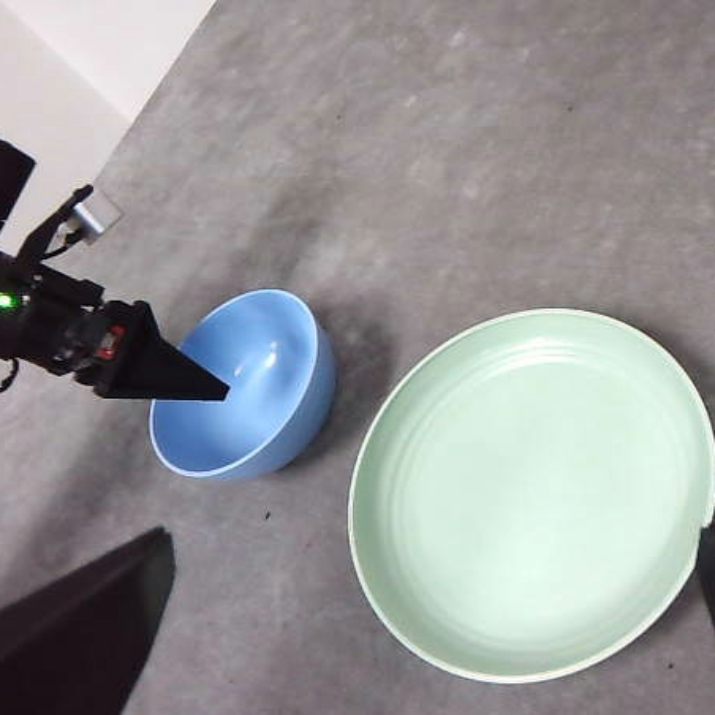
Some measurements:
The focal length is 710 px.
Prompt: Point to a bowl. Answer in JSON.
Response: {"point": [257, 404]}

